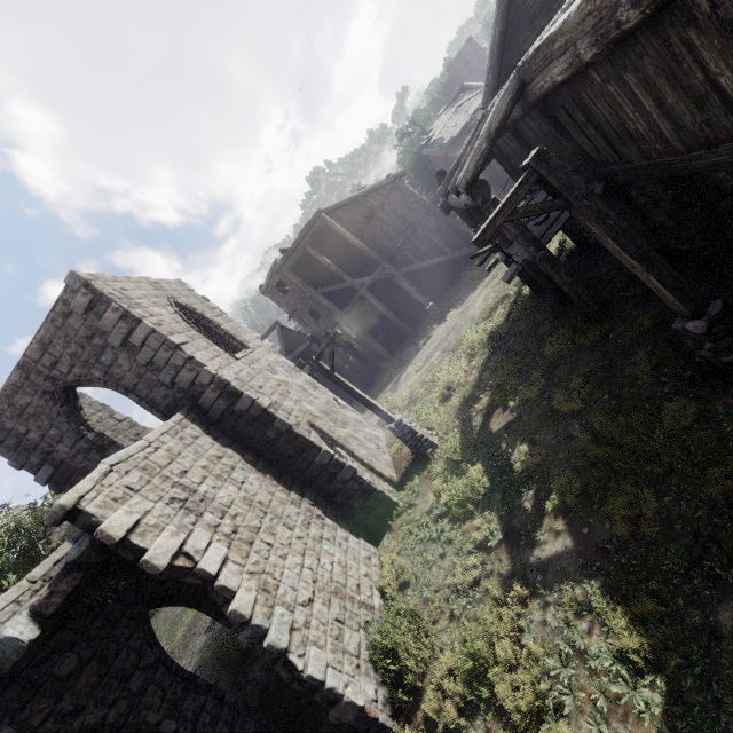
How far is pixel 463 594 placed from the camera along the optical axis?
7598mm

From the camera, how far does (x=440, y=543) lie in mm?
9164

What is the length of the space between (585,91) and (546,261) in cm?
344

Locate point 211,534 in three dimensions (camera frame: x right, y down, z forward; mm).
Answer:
(-3110, 3362, 7344)

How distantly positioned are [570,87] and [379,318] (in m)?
21.6

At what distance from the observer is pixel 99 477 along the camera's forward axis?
22.0 ft

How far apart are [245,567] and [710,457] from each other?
810cm

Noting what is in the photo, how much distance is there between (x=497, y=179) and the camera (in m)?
23.5

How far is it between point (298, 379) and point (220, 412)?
185 inches

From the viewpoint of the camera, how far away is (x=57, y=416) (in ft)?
34.9

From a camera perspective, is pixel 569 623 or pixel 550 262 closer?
pixel 569 623

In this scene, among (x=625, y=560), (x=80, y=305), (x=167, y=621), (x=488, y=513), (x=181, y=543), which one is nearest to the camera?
(x=625, y=560)

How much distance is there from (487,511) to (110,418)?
46.7ft

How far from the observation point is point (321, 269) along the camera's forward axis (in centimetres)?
2762

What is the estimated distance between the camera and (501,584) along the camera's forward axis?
6859 millimetres

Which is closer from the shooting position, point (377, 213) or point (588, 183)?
point (588, 183)

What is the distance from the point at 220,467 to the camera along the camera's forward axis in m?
9.25

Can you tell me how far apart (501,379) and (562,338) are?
224 cm

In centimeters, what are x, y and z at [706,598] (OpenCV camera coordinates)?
(415, 284, 448)

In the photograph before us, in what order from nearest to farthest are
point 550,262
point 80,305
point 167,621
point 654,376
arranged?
point 654,376 < point 550,262 < point 80,305 < point 167,621

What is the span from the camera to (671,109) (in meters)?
5.54

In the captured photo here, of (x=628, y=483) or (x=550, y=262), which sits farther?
(x=550, y=262)

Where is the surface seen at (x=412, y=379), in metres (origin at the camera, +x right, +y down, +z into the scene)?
(2.41, 0.69, 19.06)
